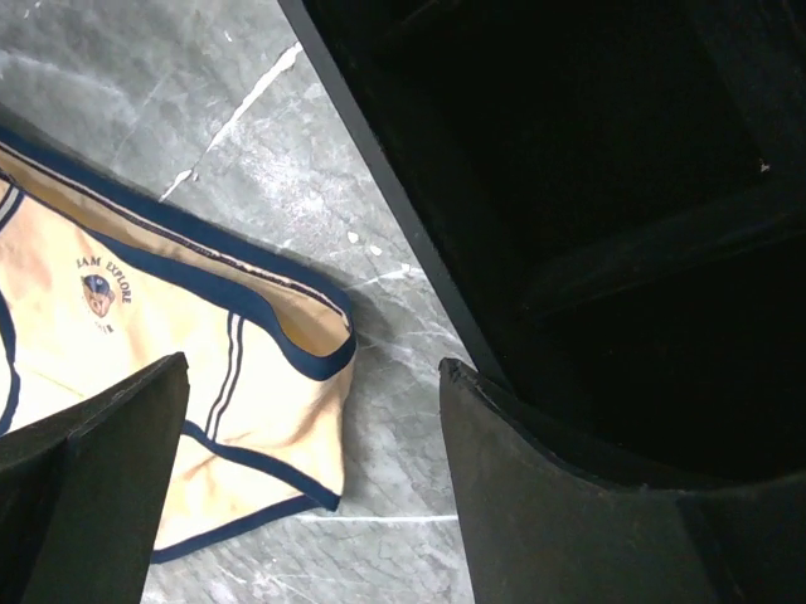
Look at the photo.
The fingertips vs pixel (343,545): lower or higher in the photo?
Higher.
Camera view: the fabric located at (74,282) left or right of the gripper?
Left.
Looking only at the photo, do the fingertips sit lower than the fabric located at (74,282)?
Yes.
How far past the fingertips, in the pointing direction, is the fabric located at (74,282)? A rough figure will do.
4 inches.
